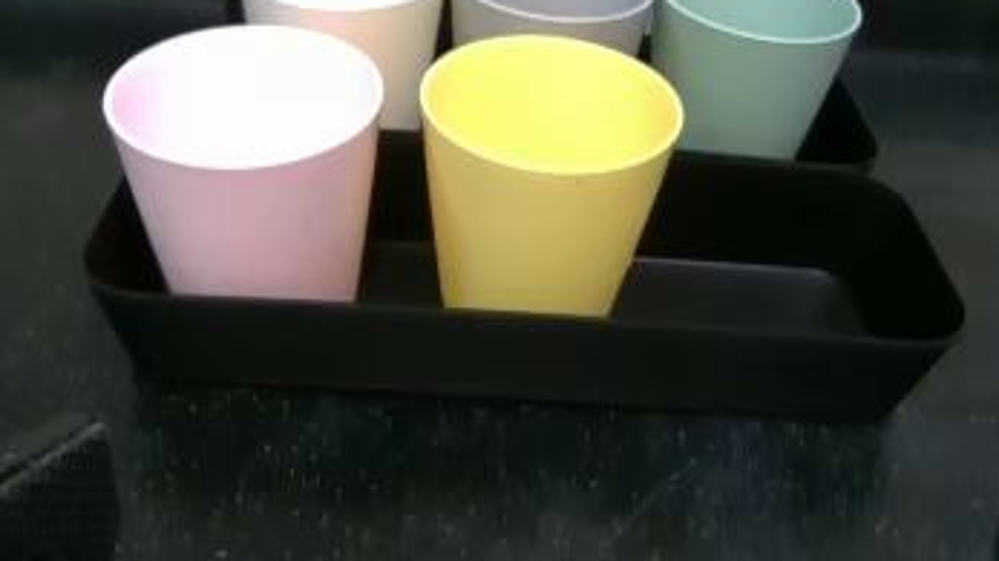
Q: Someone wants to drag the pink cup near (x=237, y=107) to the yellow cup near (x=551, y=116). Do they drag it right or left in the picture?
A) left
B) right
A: B
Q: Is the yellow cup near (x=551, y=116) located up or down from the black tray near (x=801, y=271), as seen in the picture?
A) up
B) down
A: A
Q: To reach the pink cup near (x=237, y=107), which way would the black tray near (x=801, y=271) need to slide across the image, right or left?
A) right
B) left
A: B
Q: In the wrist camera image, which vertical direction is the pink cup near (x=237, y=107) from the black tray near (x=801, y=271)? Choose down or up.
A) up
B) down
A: A
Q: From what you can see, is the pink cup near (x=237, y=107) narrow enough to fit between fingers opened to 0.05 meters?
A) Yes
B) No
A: B
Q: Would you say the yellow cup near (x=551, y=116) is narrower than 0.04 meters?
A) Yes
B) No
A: B
